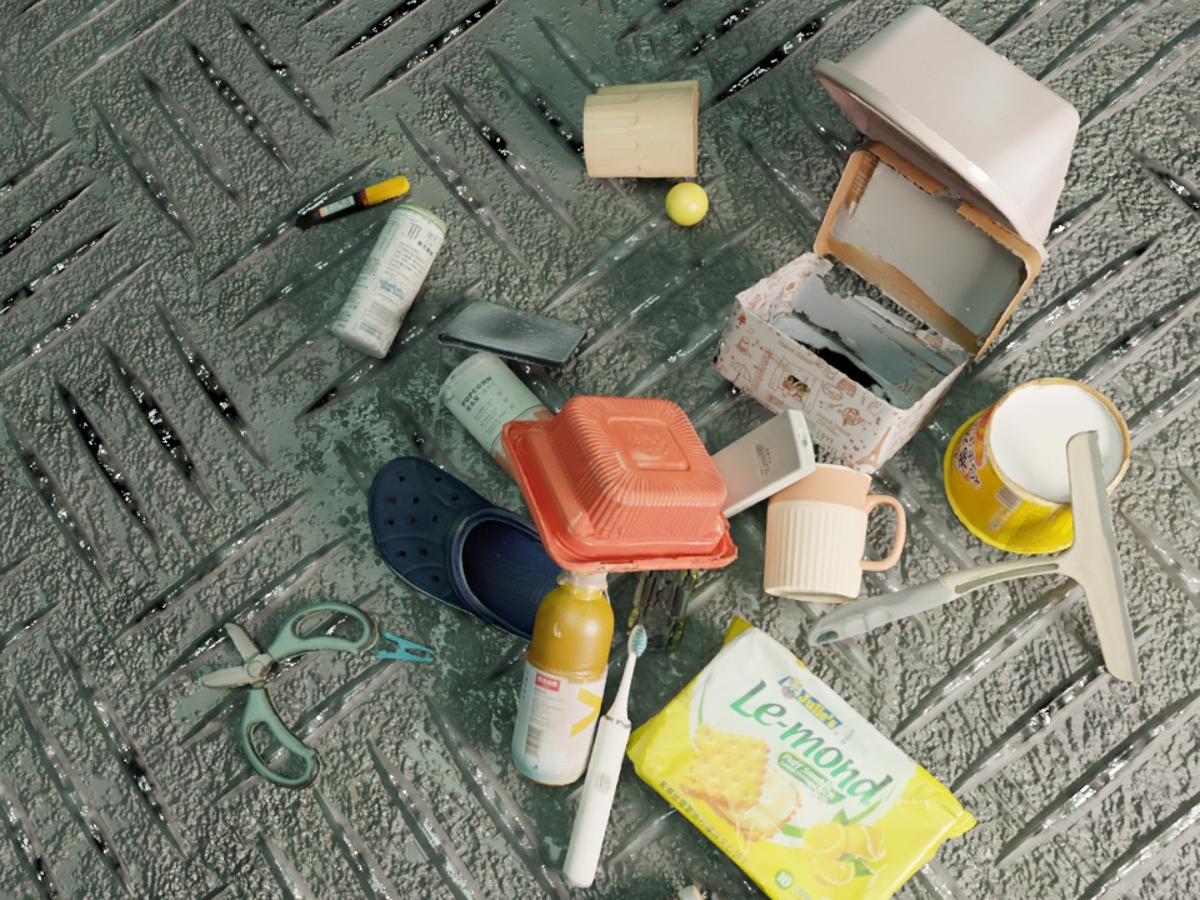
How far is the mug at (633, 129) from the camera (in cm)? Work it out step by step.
Edge pixels: (582, 129), (698, 129)
Real size ≈ 11.3 cm
Size in pixels = 698 − 582 = 116 px
Focal length ≈ 1150 px
Distance = focal length × real size / size in pixels = 1150 × 11.3 / 116 = 112.0 cm
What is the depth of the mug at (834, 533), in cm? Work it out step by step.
Edge pixels: (766, 533), (906, 533)
Real size ≈ 11.8 cm
Size in pixels = 906 − 766 = 140 px
Distance = focal length × real size / size in pixels = 1150 × 11.8 / 140 = 96.9 cm
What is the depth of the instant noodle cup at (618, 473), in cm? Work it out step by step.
Edge pixels: (515, 482), (724, 482)
Real size ≈ 17.2 cm
Size in pixels = 724 − 515 = 209 px
Distance = focal length × real size / size in pixels = 1150 × 17.2 / 209 = 94.6 cm
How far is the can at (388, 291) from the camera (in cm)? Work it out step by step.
Edge pixels: (425, 208), (353, 349)
Real size ≈ 15.4 cm
Size in pixels = √((425 − 353)² + (349 − 208)²) = 158 px
Distance = focal length × real size / size in pixels = 1150 × 15.4 / 158 = 112.1 cm
